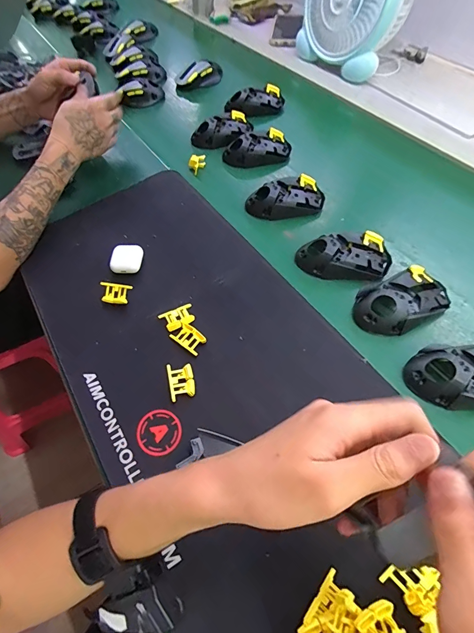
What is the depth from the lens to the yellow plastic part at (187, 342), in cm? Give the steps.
Edges: (169, 333), (198, 354)
Actual size parallel to the image plane ≈ 4.3 cm
Size in the image = √((198 - 169)² + (354 - 333)²) = 36 px
Focal length ≈ 350 px
Depth = focal length × actual size / size in the image = 350 × 4.3 / 36 = 41.8 cm
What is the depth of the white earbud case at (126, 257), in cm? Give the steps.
Edges: (110, 259), (143, 259)
Actual size parallel to the image plane ≈ 4.7 cm
Size in the image = 143 - 110 = 33 px
Depth = focal length × actual size / size in the image = 350 × 4.7 / 33 = 49.8 cm
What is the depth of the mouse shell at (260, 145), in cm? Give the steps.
Edges: (222, 156), (291, 145)
Actual size parallel to the image plane ≈ 12.4 cm
Size in the image = √((291 - 222)² + (156 - 145)²) = 70 px
Depth = focal length × actual size / size in the image = 350 × 12.4 / 70 = 62.0 cm
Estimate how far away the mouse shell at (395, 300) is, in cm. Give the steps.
Edges: (355, 324), (442, 284)
Actual size parallel to the image plane ≈ 11.5 cm
Size in the image = √((442 - 355)² + (324 - 284)²) = 96 px
Depth = focal length × actual size / size in the image = 350 × 11.5 / 96 = 41.9 cm
